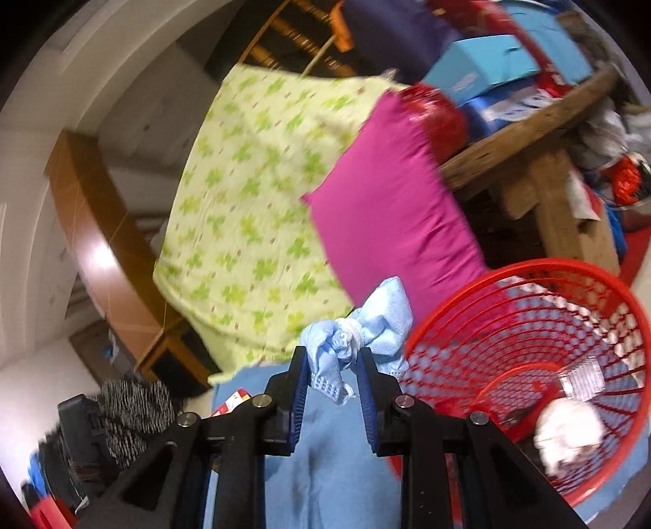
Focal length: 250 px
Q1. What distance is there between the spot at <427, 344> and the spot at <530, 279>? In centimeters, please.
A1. Around 13.5 cm, point to point.

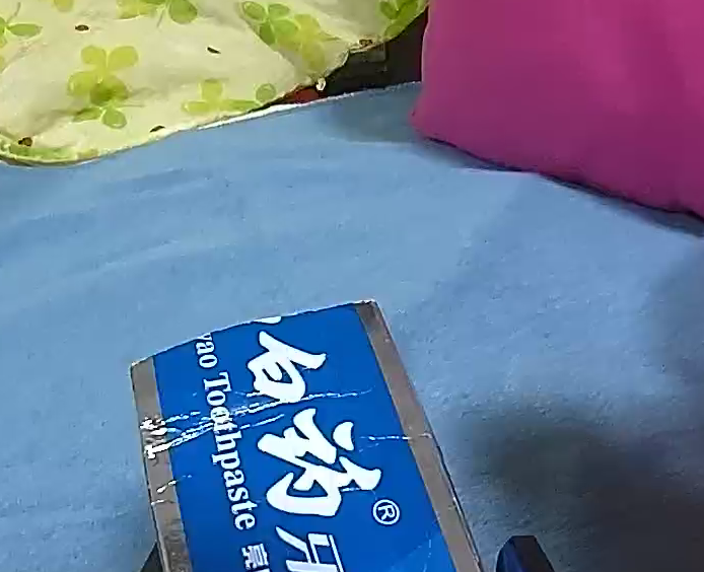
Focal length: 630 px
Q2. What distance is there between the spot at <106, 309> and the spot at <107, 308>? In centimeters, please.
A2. Around 0.2 cm, point to point.

